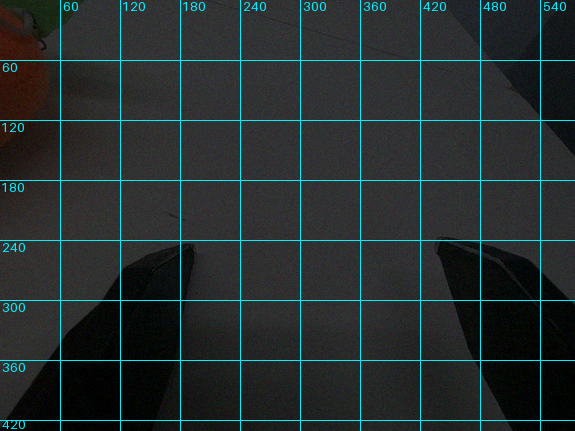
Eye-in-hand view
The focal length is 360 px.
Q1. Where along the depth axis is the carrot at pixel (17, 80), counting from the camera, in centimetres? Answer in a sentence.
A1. That's 10 centimetres.

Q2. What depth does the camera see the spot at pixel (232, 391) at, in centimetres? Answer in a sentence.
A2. It's roughly 9 centimetres from the lens.

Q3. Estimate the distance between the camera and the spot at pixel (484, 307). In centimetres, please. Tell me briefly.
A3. 8 centimetres.

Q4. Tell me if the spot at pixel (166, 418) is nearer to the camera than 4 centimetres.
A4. nope

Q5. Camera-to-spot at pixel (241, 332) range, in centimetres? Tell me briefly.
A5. 10 centimetres.

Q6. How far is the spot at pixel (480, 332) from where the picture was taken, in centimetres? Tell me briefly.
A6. 8 centimetres or so.

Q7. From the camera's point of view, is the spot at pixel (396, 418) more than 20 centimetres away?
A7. nope

